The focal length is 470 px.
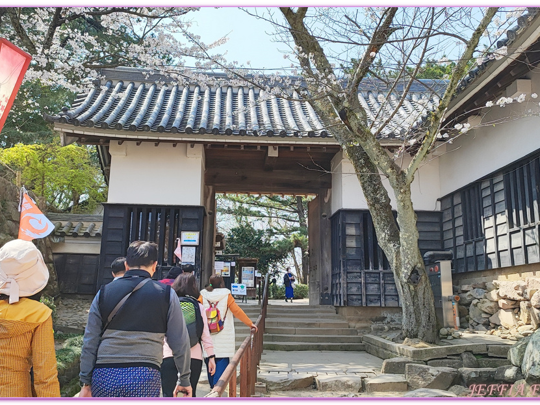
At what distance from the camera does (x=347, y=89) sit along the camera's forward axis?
7.18 meters

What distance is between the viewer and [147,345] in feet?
9.39

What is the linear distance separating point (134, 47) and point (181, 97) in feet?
12.5

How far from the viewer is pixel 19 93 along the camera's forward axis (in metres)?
15.4

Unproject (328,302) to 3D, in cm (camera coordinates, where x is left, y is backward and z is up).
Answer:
(-144, -1178, -247)

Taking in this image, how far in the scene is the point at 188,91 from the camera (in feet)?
45.6

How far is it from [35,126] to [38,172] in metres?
3.28

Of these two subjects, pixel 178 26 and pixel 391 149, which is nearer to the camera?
pixel 178 26

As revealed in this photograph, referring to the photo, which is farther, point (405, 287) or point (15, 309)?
point (405, 287)

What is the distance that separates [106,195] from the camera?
17.4m

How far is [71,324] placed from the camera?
9093 millimetres

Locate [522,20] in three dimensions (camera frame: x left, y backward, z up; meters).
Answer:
(-3.46, -6.68, 2.50)

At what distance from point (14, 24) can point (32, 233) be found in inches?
162

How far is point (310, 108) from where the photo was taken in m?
13.0

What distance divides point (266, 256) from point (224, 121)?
1172cm

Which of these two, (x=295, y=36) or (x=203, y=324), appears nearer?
(x=203, y=324)

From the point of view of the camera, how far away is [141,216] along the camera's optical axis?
418 inches

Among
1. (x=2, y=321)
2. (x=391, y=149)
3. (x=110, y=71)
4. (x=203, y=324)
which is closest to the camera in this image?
(x=2, y=321)

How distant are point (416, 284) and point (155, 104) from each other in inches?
317

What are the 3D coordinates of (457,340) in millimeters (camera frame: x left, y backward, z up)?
(-2930, -7575, -2171)

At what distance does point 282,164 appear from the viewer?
1260cm

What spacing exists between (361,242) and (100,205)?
10.5 metres

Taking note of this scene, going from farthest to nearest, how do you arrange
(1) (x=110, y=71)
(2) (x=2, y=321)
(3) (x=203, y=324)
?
(1) (x=110, y=71), (3) (x=203, y=324), (2) (x=2, y=321)
